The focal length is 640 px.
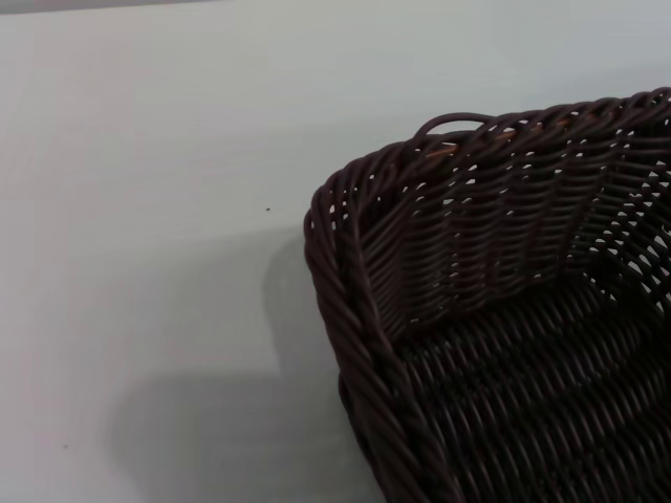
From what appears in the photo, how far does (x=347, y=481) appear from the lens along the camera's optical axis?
0.938 ft

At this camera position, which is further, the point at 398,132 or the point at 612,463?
the point at 398,132

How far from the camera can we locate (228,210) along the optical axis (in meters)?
0.374

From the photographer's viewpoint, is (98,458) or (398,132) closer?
(98,458)

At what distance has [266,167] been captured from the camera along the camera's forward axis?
15.57 inches

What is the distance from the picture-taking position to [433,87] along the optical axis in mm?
446

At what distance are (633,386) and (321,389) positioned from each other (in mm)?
151

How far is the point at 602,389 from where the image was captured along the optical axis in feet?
1.014

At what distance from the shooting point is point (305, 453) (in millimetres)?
291

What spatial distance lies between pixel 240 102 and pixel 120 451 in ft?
0.781

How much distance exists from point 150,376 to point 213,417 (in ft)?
0.121

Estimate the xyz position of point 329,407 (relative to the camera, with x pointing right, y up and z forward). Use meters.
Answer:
(0.001, -0.073, 0.305)

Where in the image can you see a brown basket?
(362, 288)

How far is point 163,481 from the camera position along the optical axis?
278mm

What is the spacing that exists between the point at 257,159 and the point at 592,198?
19.6 cm

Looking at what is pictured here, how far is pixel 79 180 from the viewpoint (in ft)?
1.240

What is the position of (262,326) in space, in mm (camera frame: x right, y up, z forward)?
(-34, -37, 328)
